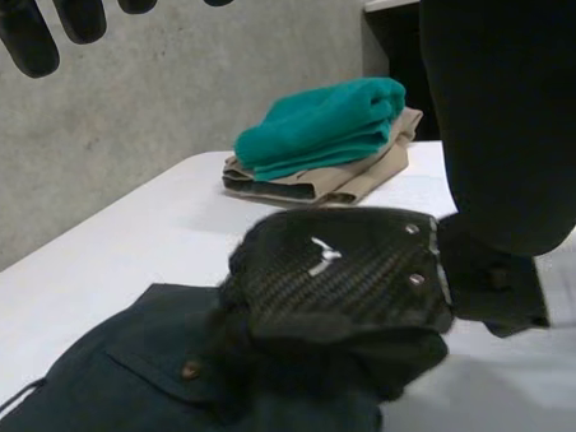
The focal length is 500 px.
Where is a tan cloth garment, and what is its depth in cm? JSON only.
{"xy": [343, 184], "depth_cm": 62.0}
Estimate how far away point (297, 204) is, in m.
0.641
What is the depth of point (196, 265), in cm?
56.3
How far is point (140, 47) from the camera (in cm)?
91.4
